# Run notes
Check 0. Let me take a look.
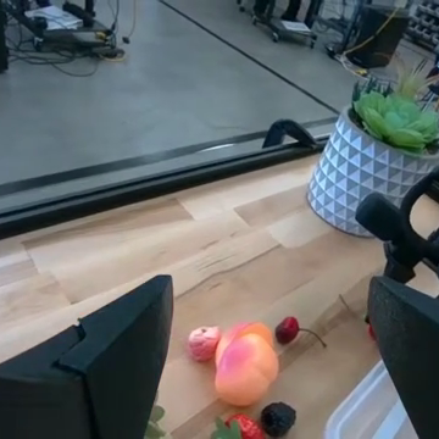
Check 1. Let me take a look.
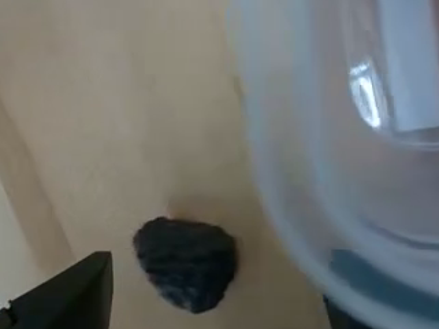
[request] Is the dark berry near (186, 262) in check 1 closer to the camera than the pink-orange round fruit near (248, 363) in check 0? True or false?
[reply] true
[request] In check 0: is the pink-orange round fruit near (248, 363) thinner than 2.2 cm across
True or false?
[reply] false
